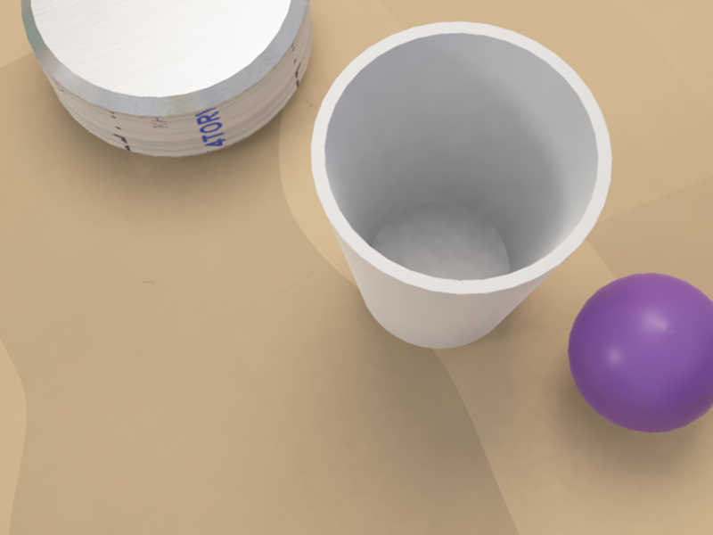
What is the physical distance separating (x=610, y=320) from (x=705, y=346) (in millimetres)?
24

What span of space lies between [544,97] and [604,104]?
85 millimetres

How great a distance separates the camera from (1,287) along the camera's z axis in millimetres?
320

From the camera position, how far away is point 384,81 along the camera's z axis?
262 mm

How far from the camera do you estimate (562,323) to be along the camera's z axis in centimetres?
31.5

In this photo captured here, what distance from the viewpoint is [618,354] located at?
0.272 metres

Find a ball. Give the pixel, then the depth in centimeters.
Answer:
(645,352), 26.9 centimeters

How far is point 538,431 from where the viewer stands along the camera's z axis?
30.4cm

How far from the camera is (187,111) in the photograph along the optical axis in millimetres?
304

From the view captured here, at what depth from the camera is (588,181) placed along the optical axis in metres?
0.248

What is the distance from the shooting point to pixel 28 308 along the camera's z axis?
0.318m

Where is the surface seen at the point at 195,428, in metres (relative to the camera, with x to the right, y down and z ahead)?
(-0.046, 0.046, 0.305)

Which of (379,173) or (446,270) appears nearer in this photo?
(379,173)

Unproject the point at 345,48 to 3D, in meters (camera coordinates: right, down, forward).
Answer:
(-0.004, -0.071, 0.346)

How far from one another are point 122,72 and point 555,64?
0.125 metres

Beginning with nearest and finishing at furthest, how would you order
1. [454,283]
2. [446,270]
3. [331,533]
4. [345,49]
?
[454,283] < [331,533] < [446,270] < [345,49]

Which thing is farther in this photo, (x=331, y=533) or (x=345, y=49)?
(x=345, y=49)

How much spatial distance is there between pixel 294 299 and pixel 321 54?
0.083 m
